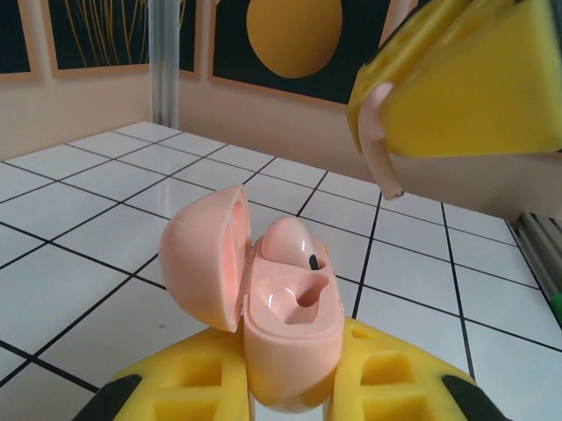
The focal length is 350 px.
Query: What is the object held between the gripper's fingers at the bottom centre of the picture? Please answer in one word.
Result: Case
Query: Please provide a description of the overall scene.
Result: Yellow gripper fingers hold a small, open pink case above a white tiled surface with dark grid lines. Another yellow piece with a pale, curved item at its edge appears at the upper right. Framed artwork with dark backgrounds hangs on the pale wall behind.
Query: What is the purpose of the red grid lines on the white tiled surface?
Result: The lines are black, not red; they mark the divisions between the tiles.
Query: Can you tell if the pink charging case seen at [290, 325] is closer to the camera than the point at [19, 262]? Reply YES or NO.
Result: YES.
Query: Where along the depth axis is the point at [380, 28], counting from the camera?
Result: 57.3 centimeters.
